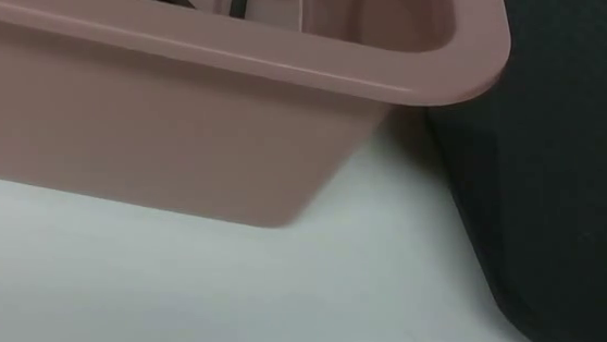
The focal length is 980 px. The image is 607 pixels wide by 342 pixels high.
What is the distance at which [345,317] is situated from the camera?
291 millimetres

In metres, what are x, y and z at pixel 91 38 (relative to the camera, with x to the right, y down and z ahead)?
(-0.047, -0.029, 0.215)

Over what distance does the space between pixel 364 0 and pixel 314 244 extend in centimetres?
9.0

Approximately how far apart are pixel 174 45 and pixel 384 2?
0.393ft

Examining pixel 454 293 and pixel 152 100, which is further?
pixel 454 293

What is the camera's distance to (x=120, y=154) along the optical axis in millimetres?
276

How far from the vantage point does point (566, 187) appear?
1.166ft

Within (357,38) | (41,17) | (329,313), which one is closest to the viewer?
(41,17)

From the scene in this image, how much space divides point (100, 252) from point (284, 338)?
0.06 m

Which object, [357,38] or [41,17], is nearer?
[41,17]

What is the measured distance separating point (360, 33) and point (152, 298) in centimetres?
12.0

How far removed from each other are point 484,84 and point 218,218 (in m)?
0.10

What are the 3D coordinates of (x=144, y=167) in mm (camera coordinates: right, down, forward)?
(-46, -1, 281)

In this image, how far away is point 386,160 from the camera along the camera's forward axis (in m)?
0.35

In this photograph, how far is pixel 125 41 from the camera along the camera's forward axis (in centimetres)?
21.5

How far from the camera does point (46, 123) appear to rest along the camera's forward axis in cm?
26.5

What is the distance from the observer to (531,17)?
0.43m

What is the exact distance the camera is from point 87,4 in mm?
214

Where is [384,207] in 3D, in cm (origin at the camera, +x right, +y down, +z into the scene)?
(2.7, 1.2, 32.9)

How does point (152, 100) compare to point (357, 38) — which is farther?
point (357, 38)

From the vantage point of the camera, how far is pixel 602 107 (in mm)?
397

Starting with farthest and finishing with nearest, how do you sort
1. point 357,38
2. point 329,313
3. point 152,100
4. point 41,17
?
point 357,38 > point 329,313 > point 152,100 > point 41,17

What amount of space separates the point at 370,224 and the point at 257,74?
0.11m
